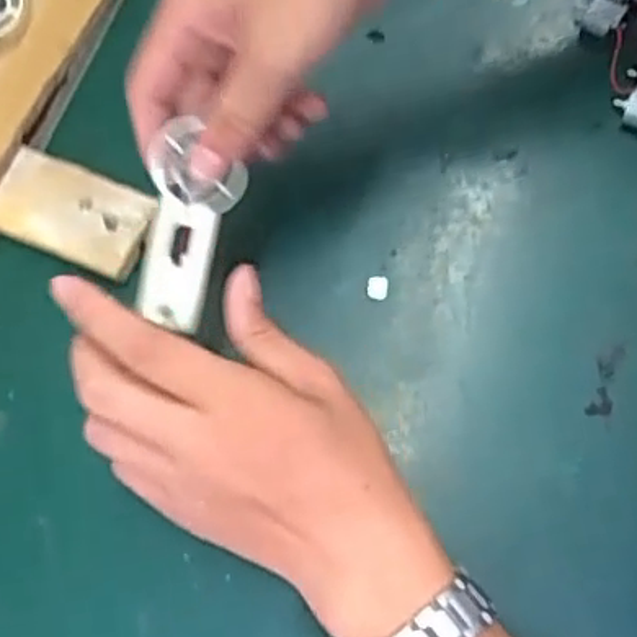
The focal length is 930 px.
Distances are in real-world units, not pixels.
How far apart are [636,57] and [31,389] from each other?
1.217 ft

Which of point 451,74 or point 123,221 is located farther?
point 451,74

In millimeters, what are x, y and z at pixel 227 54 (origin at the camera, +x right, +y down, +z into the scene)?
(-40, -117, 412)

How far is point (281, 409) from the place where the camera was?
14.86 inches

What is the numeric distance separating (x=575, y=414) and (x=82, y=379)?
9.36 inches

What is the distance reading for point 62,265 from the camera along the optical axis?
50.5 cm

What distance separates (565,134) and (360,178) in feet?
0.39

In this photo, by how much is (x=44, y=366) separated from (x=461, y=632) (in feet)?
0.85

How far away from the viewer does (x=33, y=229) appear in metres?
0.51

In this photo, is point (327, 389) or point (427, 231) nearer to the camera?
point (327, 389)

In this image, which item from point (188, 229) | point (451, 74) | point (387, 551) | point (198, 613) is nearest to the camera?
point (387, 551)

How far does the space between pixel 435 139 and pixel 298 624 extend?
0.28 m

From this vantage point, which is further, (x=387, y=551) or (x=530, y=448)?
(x=530, y=448)

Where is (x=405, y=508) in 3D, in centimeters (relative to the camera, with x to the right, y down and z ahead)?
(3.6, 7.9, 38.5)

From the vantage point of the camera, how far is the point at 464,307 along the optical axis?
1.577 feet

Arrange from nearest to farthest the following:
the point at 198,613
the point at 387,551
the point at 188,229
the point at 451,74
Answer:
1. the point at 387,551
2. the point at 188,229
3. the point at 198,613
4. the point at 451,74

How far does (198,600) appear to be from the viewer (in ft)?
1.57

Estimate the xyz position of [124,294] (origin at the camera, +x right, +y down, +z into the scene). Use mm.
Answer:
(-102, -13, 495)

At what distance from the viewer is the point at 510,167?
49.8cm

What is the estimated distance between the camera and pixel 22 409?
491 mm

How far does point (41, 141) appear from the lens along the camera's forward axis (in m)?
0.53

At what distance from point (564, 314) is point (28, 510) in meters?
0.29

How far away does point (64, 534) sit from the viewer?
483 mm
